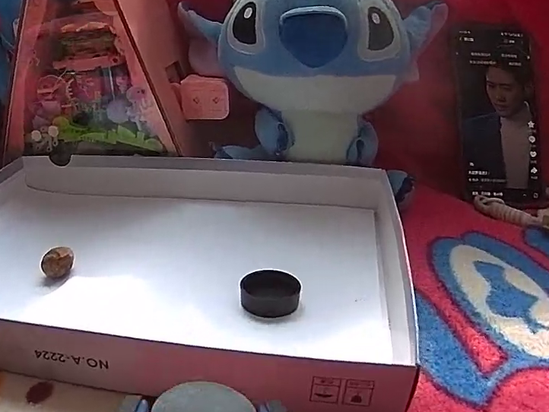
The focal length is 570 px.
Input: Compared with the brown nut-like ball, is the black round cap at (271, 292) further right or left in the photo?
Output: right
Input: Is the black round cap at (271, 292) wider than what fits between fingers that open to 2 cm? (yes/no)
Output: yes
